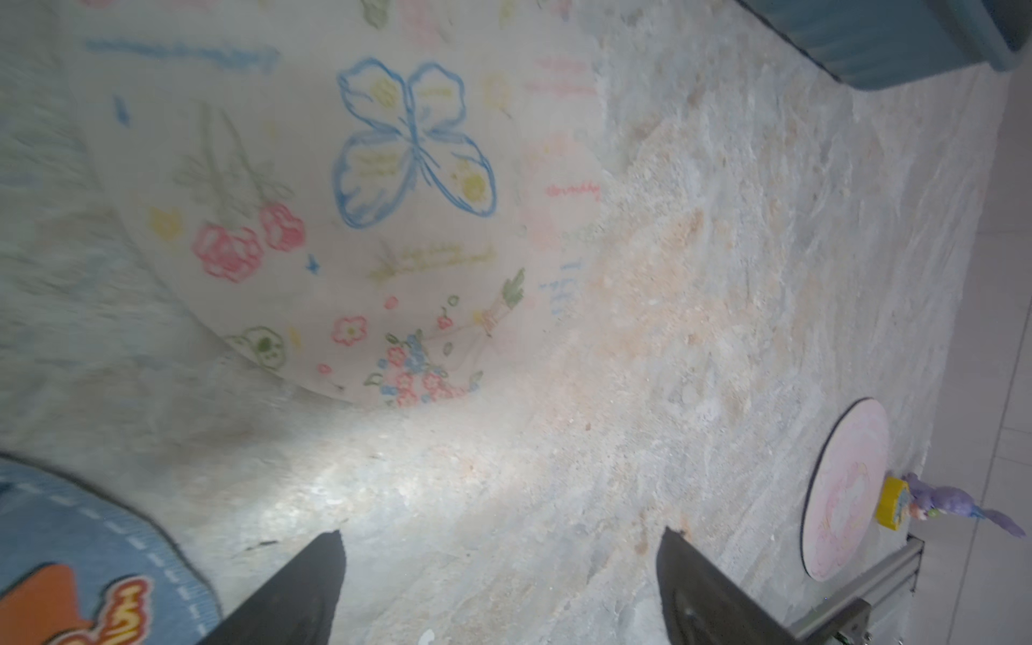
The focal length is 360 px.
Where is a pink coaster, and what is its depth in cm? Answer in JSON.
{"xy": [845, 491], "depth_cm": 35.7}
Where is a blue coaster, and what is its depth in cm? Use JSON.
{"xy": [84, 547], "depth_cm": 10.0}
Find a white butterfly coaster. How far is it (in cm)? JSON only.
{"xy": [391, 195], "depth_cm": 12.4}
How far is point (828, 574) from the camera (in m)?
0.365
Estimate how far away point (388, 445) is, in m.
0.137
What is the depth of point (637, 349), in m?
0.192
